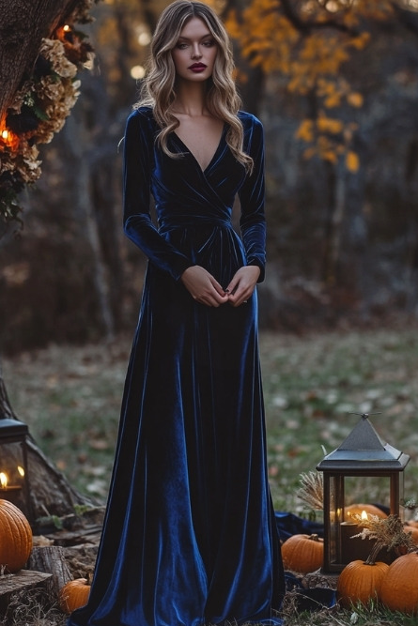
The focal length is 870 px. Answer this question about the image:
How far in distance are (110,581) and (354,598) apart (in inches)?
37.8

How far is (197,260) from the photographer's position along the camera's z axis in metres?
3.41

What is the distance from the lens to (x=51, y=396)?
9.01m

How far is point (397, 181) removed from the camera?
2289cm

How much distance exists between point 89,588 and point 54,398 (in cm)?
559

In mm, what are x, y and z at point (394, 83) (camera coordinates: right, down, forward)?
(3970, -4892, 18532)

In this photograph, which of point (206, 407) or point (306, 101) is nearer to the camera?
point (206, 407)

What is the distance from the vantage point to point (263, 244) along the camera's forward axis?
140 inches

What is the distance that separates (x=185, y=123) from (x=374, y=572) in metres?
1.94

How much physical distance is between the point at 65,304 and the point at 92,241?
1.45 metres

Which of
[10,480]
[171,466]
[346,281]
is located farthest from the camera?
[346,281]

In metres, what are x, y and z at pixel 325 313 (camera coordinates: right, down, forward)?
(2.19, 0.00, 16.39)

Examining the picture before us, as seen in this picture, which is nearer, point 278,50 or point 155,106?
point 155,106

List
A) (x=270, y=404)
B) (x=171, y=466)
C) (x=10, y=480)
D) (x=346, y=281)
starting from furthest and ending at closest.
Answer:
(x=346, y=281)
(x=270, y=404)
(x=10, y=480)
(x=171, y=466)

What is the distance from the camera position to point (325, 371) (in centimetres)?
1007

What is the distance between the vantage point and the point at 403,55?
53.7 ft

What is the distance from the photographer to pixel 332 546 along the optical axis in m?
3.77

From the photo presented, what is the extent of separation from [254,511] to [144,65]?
6.48 feet

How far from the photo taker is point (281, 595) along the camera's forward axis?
3.52 m

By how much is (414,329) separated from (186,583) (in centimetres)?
1177

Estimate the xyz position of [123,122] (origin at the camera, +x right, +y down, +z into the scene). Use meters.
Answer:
(-1.32, -2.94, 13.36)

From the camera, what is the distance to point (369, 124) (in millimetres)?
17474

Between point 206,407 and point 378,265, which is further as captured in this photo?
point 378,265
